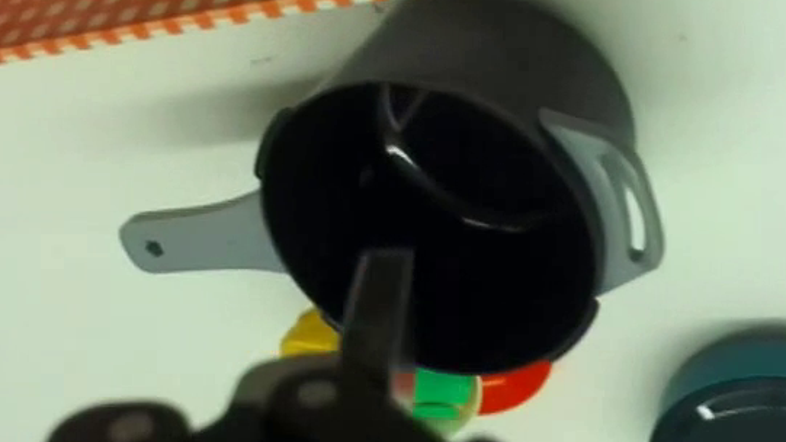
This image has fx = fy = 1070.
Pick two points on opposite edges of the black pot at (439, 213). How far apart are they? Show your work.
Actual span ≈ 11.4 cm
Edges: (314, 92), (531, 362)
Span in pixels = sqrt((531 - 314)^2 + (362 - 92)^2) = 346 px
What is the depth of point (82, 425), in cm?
10.8
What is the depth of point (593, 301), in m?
0.329
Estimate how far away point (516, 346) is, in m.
0.350
